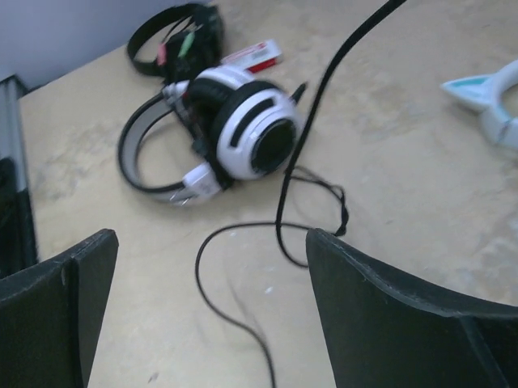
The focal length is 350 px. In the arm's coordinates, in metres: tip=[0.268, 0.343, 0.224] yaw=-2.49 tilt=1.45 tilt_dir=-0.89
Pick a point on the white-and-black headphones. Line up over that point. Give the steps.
White-and-black headphones: pixel (235, 111)
Spot straight below the gripper: (269, 332)
Offset right in the image ≈ -0.005 m
Offset up in the image ≈ 0.180 m
Image right, in the arm's axes = (cos(yaw), sin(yaw)) = (cos(-2.49), sin(-2.49)) = (-0.795, -0.606)
Image up, in the arm's axes = (-sin(yaw), cos(yaw)) = (0.606, -0.795)
Move = offset right × image right + offset up × image up = -0.005 × (-0.795, -0.606) + 0.180 × (0.606, -0.795) = (0.113, -0.140) m
New position = tip + move = (0.268, 0.343) + (0.113, -0.140) = (0.381, 0.203) m
Length of the move = √(0.113² + (-0.140)²) = 0.180 m
Already lined up (within 0.02 m)? 0.180 ≥ 0.02, so no
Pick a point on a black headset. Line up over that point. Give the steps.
Black headset: pixel (192, 48)
Spot straight below the gripper: (269, 332)
Offset right in the image ≈ -0.064 m
Offset up in the image ≈ 0.342 m
Image right, in the arm's axes = (cos(yaw), sin(yaw)) = (cos(-2.49), sin(-2.49)) = (-0.795, -0.606)
Image up, in the arm's axes = (-sin(yaw), cos(yaw)) = (0.606, -0.795)
Move = offset right × image right + offset up × image up = -0.064 × (-0.795, -0.606) + 0.342 × (0.606, -0.795) = (0.258, -0.233) m
New position = tip + move = (0.268, 0.343) + (0.258, -0.233) = (0.526, 0.110) m
Length of the move = √(0.258² + (-0.233)²) = 0.348 m
Already lined up (within 0.02 m)? 0.348 ≥ 0.02, so no
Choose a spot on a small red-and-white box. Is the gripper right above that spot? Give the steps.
Small red-and-white box: pixel (259, 56)
Spot straight below the gripper: (269, 332)
Offset right in the image ≈ 0.019 m (as if seen from straight overhead; perspective puts the point's pixel left of the landing spot)
Offset up in the image ≈ 0.353 m
Image right, in the arm's axes = (cos(yaw), sin(yaw)) = (cos(-2.49), sin(-2.49)) = (-0.795, -0.606)
Image up, in the arm's axes = (-sin(yaw), cos(yaw)) = (0.606, -0.795)
Move = offset right × image right + offset up × image up = 0.019 × (-0.795, -0.606) + 0.353 × (0.606, -0.795) = (0.199, -0.292) m
New position = tip + move = (0.268, 0.343) + (0.199, -0.292) = (0.467, 0.051) m
Length of the move = √(0.199² + (-0.292)²) = 0.353 m
Lined up (within 0.02 m)? 0.353 ≥ 0.02, so no
